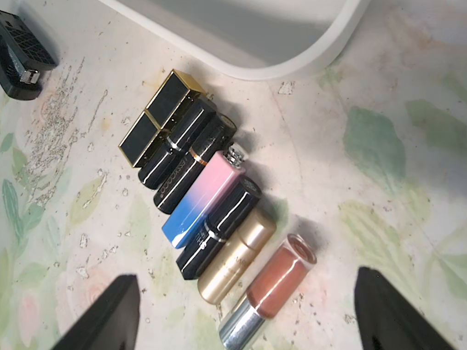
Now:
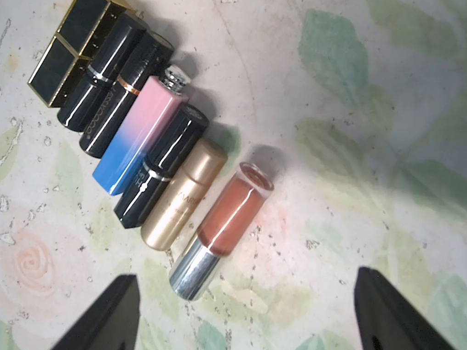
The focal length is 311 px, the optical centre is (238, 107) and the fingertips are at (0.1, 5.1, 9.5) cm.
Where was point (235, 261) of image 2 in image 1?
[278, 325]
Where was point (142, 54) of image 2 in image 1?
[211, 133]
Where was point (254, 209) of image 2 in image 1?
[298, 278]
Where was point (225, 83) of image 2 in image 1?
[278, 161]
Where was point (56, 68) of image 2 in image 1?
[141, 136]
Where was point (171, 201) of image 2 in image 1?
[225, 261]
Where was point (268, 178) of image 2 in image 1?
[312, 250]
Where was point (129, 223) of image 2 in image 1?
[188, 275]
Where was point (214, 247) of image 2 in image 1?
[260, 308]
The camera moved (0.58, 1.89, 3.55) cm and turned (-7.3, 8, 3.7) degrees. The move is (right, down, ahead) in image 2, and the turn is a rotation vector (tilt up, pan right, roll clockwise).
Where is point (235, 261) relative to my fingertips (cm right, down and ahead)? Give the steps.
In image 1: (278, 325)
Lens distortion: small, but non-square pixels can throw off triangulation
Estimated depth ≈ 18.1 cm
Right of the camera ≈ -0.2 cm
Down from the camera ≈ 8.4 cm
Offset = (right, down, depth) − fingertips = (-0.2, 8.4, 18.1) − (0.1, 5.1, 9.5) = (-0.3, 3.3, 8.6) cm
Between the fingers? no
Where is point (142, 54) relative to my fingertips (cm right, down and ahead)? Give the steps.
In image 1: (211, 133)
Lens distortion: small, but non-square pixels can throw off triangulation
Estimated depth ≈ 17.6 cm
Right of the camera ≈ -5.5 cm
Down from the camera ≈ -2.8 cm
Offset = (right, down, depth) − fingertips = (-5.5, -2.8, 17.6) − (0.1, 5.1, 9.5) = (-5.6, -7.9, 8.1) cm
Between the fingers? no
